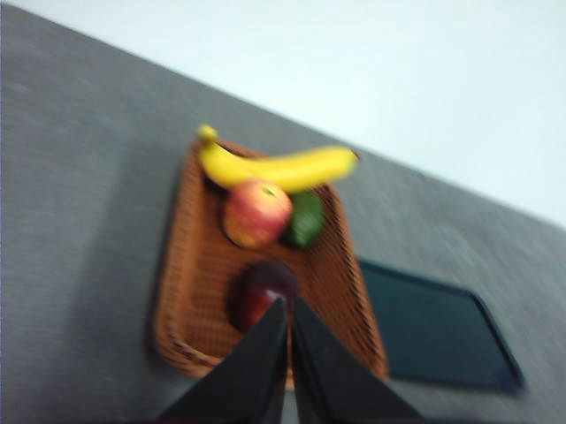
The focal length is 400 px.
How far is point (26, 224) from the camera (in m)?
0.352
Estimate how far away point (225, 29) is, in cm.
64.6
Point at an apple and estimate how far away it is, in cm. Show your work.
Position in the image: (258, 208)
Opposite edges: (240, 246), (271, 183)
Apparent size = √((271 − 240)² + (246 − 183)²) = 70 px
Physical size ≈ 7.4 cm
Distance = focal length × physical size ÷ apparent size = 400 × 7.4 ÷ 70 = 42.3 cm
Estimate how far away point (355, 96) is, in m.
0.760
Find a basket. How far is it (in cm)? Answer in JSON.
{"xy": [195, 336], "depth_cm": 34.1}
